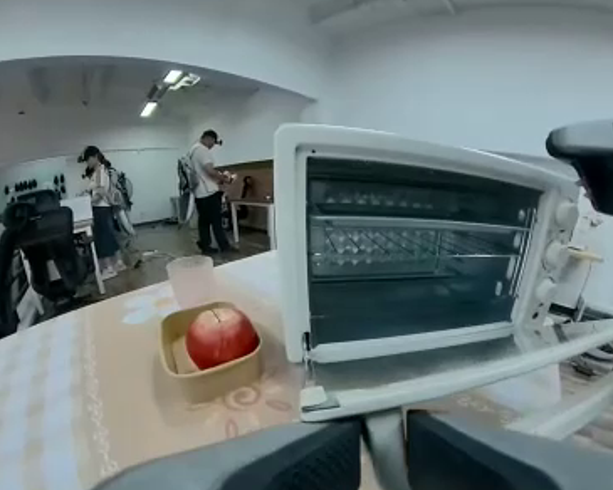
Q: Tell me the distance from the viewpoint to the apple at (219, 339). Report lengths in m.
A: around 0.27 m
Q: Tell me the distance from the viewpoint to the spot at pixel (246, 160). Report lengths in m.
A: around 5.09 m
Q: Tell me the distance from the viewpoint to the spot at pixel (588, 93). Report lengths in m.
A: around 1.23 m
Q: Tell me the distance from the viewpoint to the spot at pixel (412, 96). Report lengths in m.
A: around 2.55 m
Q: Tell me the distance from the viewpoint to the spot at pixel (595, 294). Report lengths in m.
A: around 1.30 m
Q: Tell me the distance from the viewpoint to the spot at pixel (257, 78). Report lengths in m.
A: around 2.74 m
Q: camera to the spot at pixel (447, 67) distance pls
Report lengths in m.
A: around 2.19 m
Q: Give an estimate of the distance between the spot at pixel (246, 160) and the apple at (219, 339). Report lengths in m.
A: around 5.24 m
